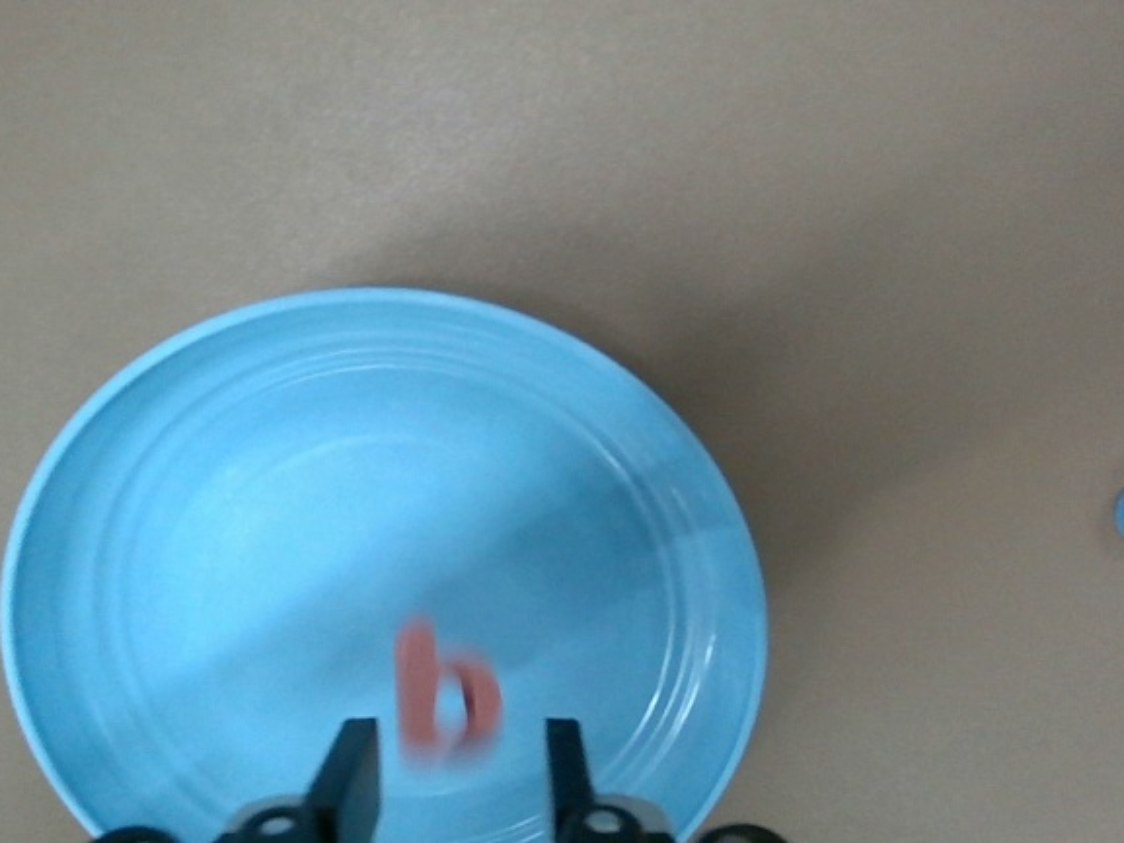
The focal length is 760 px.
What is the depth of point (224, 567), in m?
0.206
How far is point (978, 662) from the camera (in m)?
0.231
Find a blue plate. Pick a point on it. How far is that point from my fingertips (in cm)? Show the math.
Where the fingertips would meet: pixel (459, 761), depth ≈ 16.4 cm
Blue plate: pixel (326, 468), depth ≈ 20.0 cm
Ahead = object depth − fingertip depth = 20.0 − 16.4 = 3.6 cm
Right of the fingertips ≈ -3.7 cm
Down from the fingertips ≈ -6.4 cm
Straight-line distance = √(ahead² + right² + down²) = √(3.6² + (-3.7)² + (-6.4)²) = 8.2 cm
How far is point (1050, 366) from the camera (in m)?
0.206
